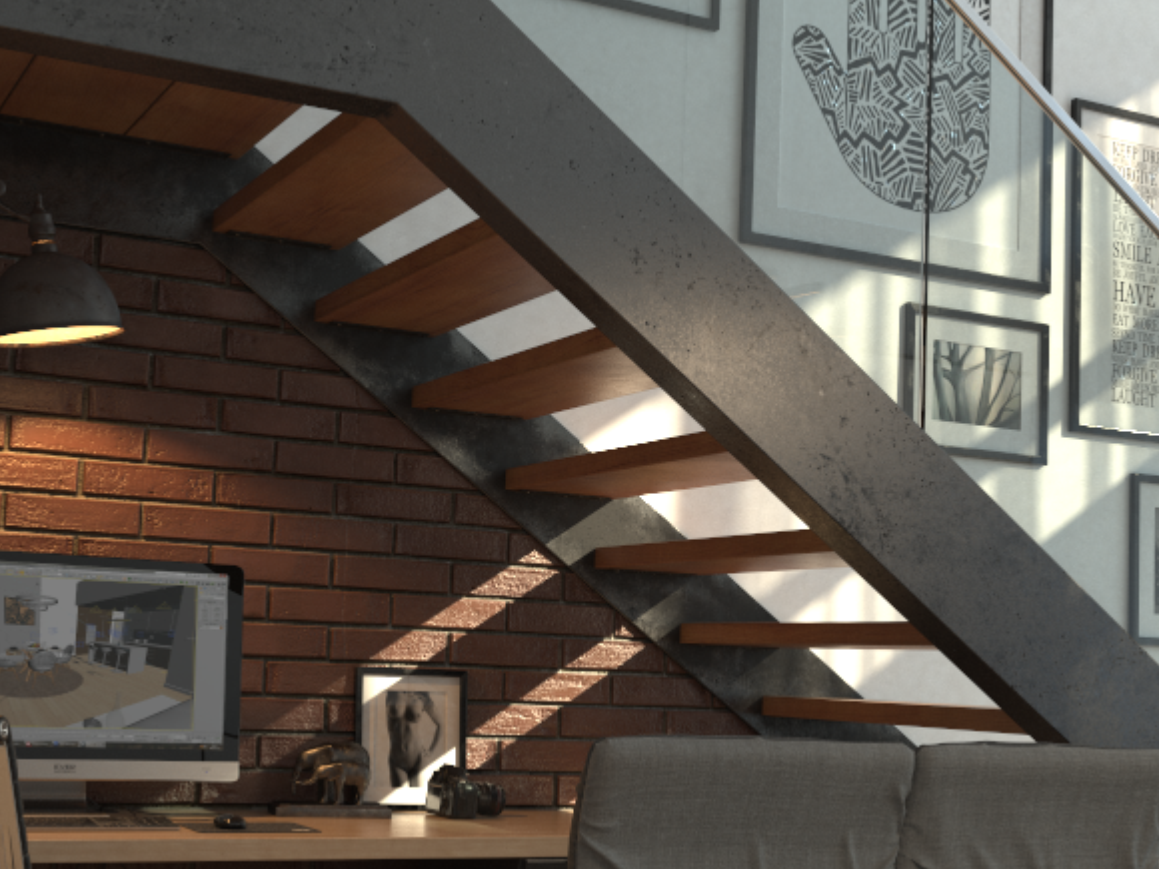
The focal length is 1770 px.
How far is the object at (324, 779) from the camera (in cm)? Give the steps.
Opposite edges: (274, 810), (388, 810)
Physical span ~ 25.1 cm
Apparent span = 388 - 274 = 114 px
Depth = focal length * physical span / apparent span = 1770 * 25.1 / 114 = 389.7 cm
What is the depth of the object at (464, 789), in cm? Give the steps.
Opposite edges: (427, 791), (503, 791)
Physical span ~ 17.4 cm
Apparent span = 503 - 427 = 76 px
Depth = focal length * physical span / apparent span = 1770 * 17.4 / 76 = 405.2 cm
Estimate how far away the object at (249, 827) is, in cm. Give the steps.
Opposite edges: (181, 827), (317, 828)
Physical span ~ 27.3 cm
Apparent span = sqrt((317 - 181)**2 + (828 - 827)**2) = 136 px
Depth = focal length * physical span / apparent span = 1770 * 27.3 / 136 = 355.3 cm
